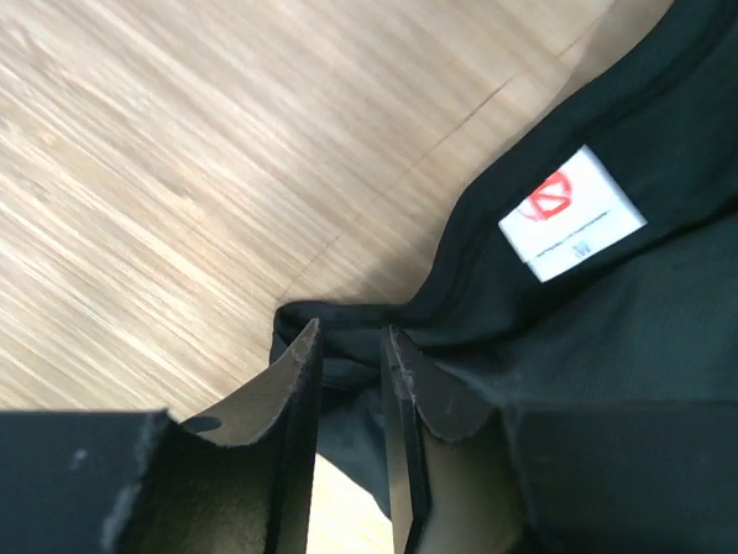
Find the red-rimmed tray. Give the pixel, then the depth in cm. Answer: red-rimmed tray not visible
